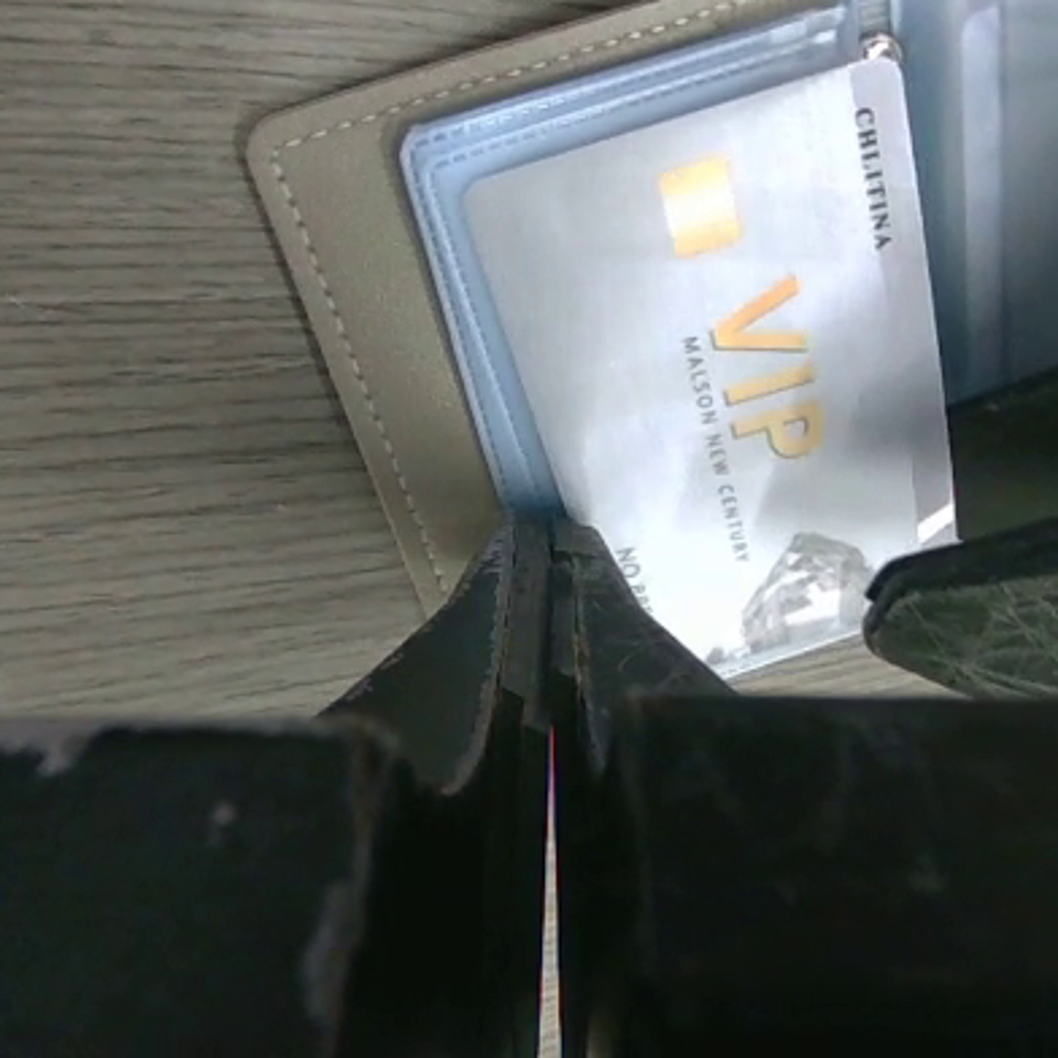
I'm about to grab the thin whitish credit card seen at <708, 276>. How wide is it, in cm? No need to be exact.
around 6 centimeters
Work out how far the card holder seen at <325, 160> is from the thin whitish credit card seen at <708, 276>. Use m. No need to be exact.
around 0.05 meters
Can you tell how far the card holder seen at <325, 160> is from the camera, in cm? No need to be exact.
around 13 centimeters
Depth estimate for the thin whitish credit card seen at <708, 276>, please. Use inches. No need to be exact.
around 5 inches
